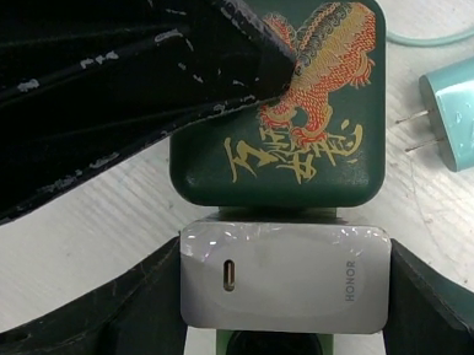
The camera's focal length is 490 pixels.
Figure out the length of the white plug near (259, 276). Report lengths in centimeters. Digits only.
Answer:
5.3
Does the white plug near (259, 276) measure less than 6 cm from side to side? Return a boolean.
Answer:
True
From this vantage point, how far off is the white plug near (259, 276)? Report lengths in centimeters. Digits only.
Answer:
12.4
